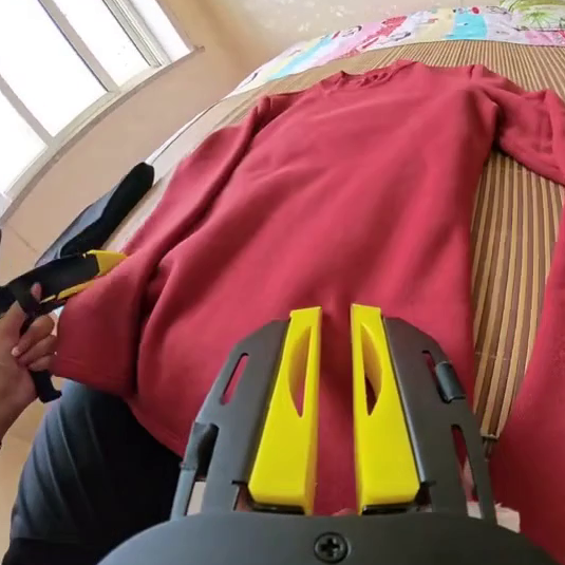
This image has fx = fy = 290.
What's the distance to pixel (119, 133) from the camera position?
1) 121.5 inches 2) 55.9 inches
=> 2)
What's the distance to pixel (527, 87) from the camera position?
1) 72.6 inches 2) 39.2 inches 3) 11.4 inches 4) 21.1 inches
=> 3)
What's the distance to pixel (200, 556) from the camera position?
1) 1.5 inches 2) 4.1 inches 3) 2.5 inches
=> 1)
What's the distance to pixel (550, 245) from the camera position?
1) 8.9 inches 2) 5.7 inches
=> 2)
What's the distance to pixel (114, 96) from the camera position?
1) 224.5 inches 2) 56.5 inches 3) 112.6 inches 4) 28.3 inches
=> 2)
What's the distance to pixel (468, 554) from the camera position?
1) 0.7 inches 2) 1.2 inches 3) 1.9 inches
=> 2)
